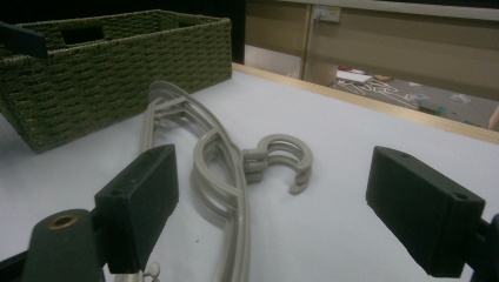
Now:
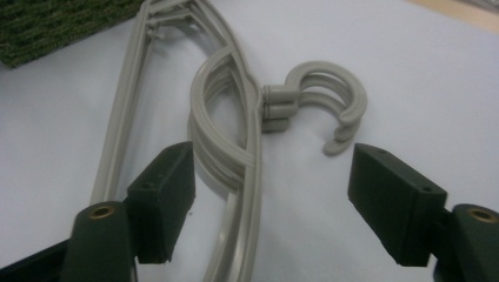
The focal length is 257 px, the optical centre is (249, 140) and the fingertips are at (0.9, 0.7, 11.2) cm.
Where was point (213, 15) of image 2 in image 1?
[202, 110]
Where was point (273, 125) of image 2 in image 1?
[252, 177]
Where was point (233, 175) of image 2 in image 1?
[228, 207]
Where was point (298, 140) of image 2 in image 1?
[270, 186]
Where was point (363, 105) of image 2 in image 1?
[310, 158]
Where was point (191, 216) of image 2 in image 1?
[197, 244]
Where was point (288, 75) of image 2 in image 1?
[259, 143]
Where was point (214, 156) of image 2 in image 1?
[214, 196]
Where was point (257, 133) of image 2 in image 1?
[242, 178]
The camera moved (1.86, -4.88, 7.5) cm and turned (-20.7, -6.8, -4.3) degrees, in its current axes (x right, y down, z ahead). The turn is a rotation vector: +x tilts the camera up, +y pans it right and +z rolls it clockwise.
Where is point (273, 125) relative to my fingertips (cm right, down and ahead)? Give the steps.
Match in image 1: (252, 177)
Lens distortion: small
With the camera's turn undone = (252, 177) rotated by (20.7, 6.8, 4.3) degrees = (284, 84)
Shift in y = 84 - 125 = -41 px
Pixels from centre = 84 - 140 = -56 px
Depth = (focal length * move down - pixels from centre * move ahead) / shift = (257 * (-4.88) - (-56) * 7.5) / (-41) = (-1254.16 - (-420)) / (-41) = -834.16 / (-41) = 20.3 cm
Right of the camera = (x - centre x) * depth / focal length = (273 - 249) * 20.3 / 257 = 1.9 cm
Down from the camera = (y - centre y) * depth / focal length = (125 - 140) * 20.3 / 257 = -1.2 cm
Offset = (right, down, depth) - fingertips = (1.9, -1.2, 20.3) - (0.9, 0.7, 11.2) = (1.0, -1.9, 9.1) cm
Between the fingers? no
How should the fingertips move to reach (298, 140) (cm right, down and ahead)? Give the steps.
Match in image 1: (270, 186)
Lens distortion: small
With the camera's turn undone = (270, 186) rotated by (20.7, 6.8, 4.3) degrees = (301, 95)
Shift in y = 95 - 140 = -45 px
Pixels from centre = 95 - 140 = -45 px
Depth = (focal length * move down - pixels from centre * move ahead) / shift = (257 * (-4.88) - (-45) * 7.5) / (-45) = (-1254.16 - (-337.5)) / (-45) = -916.66 / (-45) = 20.4 cm
Right of the camera = (x - centre x) * depth / focal length = (298 - 249) * 20.4 / 257 = 3.9 cm
Down from the camera = (y - centre y) * depth / focal length = (140 - 140) * 20.4 / 257 = 0.0 cm
Offset = (right, down, depth) - fingertips = (3.9, 0.0, 20.4) - (0.9, 0.7, 11.2) = (3.0, -0.7, 9.2) cm
Between the fingers? no
